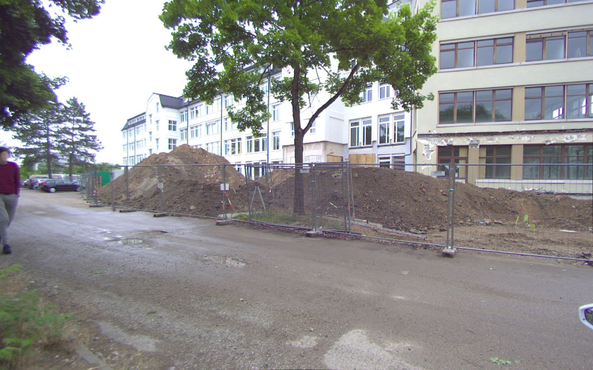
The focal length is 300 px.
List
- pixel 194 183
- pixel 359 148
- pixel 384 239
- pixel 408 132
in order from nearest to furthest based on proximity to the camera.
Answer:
1. pixel 384 239
2. pixel 194 183
3. pixel 408 132
4. pixel 359 148

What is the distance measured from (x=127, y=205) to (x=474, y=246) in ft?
48.9

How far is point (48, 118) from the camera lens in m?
52.9

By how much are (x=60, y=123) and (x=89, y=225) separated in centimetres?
5903

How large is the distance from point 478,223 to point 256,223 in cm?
826

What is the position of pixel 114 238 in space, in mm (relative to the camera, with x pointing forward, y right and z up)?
(7315, -4428, -1191)

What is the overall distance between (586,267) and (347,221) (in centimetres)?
549

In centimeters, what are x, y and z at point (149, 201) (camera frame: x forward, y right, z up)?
(1530, -752, -68)

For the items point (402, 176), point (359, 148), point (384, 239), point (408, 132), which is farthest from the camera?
point (359, 148)

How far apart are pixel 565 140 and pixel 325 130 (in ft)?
66.9

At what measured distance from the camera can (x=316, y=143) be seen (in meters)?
34.9

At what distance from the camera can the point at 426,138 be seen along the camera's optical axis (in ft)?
80.7

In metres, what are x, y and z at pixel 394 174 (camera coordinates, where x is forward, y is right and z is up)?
(13.59, 4.26, 0.57)

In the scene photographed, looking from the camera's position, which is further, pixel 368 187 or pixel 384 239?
pixel 368 187

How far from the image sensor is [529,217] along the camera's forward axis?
13.2m

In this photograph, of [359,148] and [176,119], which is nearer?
[359,148]

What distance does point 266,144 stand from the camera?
45844 mm

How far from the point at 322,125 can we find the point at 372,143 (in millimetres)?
5793

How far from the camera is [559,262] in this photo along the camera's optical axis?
20.5 feet

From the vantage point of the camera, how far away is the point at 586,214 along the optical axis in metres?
12.7

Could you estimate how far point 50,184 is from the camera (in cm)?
3533

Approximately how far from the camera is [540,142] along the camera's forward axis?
74.3 feet

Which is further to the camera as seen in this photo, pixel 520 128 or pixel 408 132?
pixel 408 132
